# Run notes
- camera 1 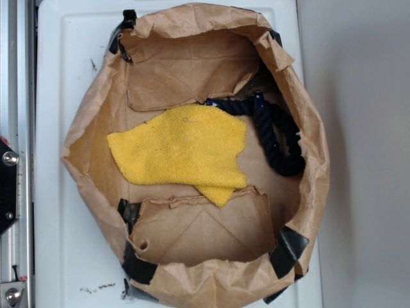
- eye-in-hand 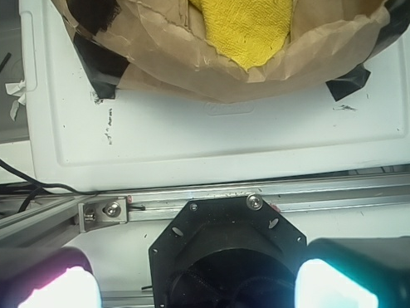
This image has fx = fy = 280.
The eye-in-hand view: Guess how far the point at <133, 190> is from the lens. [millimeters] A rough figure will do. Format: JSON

{"value_mm": 283}

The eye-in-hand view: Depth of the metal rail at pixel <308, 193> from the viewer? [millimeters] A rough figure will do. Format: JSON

{"value_mm": 286}

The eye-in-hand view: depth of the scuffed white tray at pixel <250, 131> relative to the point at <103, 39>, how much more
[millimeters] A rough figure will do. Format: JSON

{"value_mm": 120}

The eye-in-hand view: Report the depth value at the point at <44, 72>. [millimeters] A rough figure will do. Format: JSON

{"value_mm": 270}

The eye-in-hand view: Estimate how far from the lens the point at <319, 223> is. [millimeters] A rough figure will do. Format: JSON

{"value_mm": 290}

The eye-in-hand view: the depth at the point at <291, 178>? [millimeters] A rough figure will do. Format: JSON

{"value_mm": 288}

